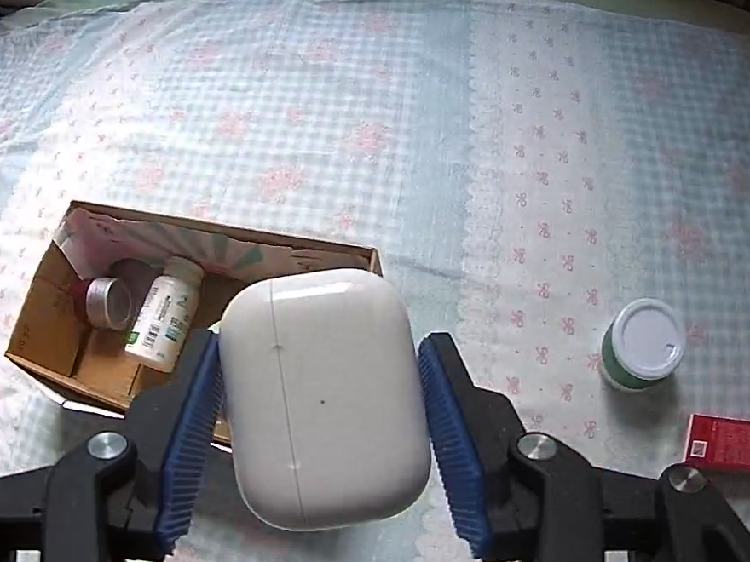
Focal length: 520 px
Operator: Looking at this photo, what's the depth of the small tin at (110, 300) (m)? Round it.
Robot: 0.48 meters
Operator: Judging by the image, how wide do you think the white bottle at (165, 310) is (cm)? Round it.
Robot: 5 centimeters
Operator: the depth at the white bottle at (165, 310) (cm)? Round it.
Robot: 46 centimeters
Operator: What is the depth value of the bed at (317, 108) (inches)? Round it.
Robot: 24 inches
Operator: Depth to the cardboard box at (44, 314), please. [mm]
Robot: 452 millimeters
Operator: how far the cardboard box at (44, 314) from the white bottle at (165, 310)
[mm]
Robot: 126 millimeters
